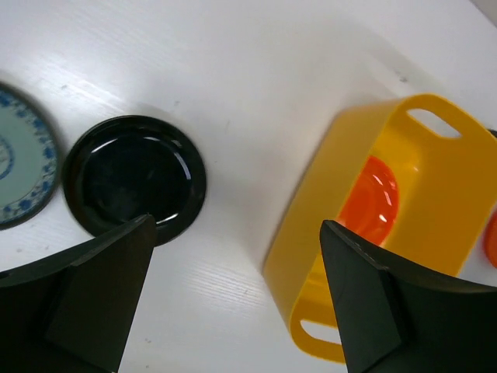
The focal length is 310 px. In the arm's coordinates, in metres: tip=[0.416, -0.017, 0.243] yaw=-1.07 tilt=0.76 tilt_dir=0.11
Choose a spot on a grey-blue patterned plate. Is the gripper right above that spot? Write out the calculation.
Grey-blue patterned plate: at (29, 151)
Where the gripper would land: (179, 168)
Offset right in the image ~ -0.148 m
Offset up in the image ~ 0.022 m
Image right, in the arm's axes = (cos(yaw), sin(yaw)) = (cos(-1.07), sin(-1.07)) = (0.480, -0.877)
Image up, in the arm's axes = (-sin(yaw), cos(yaw)) = (0.877, 0.480)
Move = offset right * image right + offset up * image up = -0.148 * (0.480, -0.877) + 0.022 * (0.877, 0.480) = (-0.052, 0.140) m
Goal = tip + move = (0.416, -0.017) + (-0.052, 0.140) = (0.364, 0.123) m
Distance to move = sqrt((-0.052)**2 + 0.140**2) = 0.149 m
Lined up (within 0.02 m)? 0.149 >= 0.02, so no
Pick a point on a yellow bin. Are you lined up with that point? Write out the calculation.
Yellow bin: at (446, 178)
Where the gripper would land: (179, 168)
Offset right in the image ~ 0.360 m
Offset up in the image ~ -0.021 m
Image right, in the arm's axes = (cos(yaw), sin(yaw)) = (cos(-1.07), sin(-1.07)) = (0.480, -0.877)
Image up, in the arm's axes = (-sin(yaw), cos(yaw)) = (0.877, 0.480)
Move = offset right * image right + offset up * image up = 0.360 * (0.480, -0.877) + (-0.021) * (0.877, 0.480) = (0.154, -0.326) m
Goal = tip + move = (0.416, -0.017) + (0.154, -0.326) = (0.570, -0.343) m
Distance to move = sqrt(0.154**2 + (-0.326)**2) = 0.361 m
Lined up (within 0.02 m)? 0.361 >= 0.02, so no
